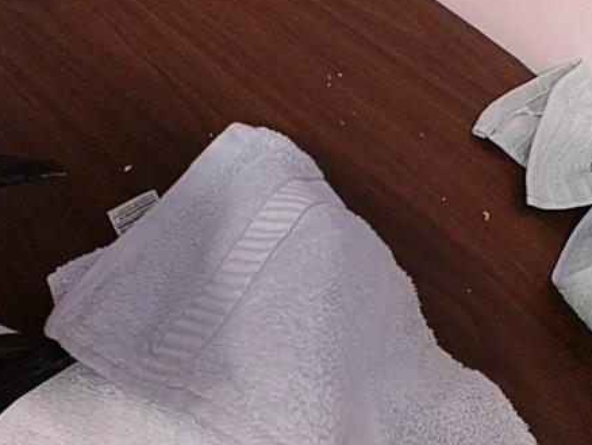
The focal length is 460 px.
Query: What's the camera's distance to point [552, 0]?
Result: 28.8 centimetres
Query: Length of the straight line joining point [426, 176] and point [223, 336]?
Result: 18.7 centimetres
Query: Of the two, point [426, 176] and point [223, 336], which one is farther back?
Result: Point [426, 176]
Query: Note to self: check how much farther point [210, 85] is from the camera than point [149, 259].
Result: 10.3 centimetres
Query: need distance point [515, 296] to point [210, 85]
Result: 23.6 centimetres
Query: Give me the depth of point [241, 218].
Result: 18.6 centimetres
